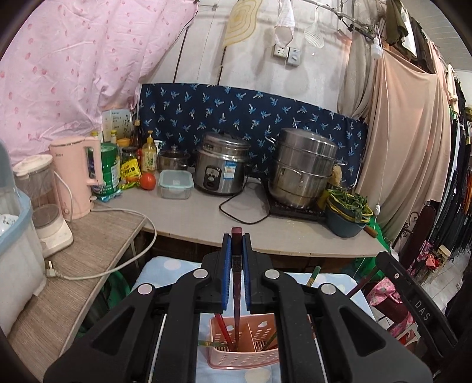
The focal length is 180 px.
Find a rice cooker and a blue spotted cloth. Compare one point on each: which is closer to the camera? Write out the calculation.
Rice cooker: pixel (223, 154), depth ≈ 75.3 cm
Blue spotted cloth: pixel (161, 272), depth ≈ 42.6 cm
Compare the depths: 42.6 < 75.3
Closer: blue spotted cloth
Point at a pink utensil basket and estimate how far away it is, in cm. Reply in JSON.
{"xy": [261, 325], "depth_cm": 24.5}
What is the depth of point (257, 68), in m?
0.925
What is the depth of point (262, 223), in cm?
69.1
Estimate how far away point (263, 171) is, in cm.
111.9
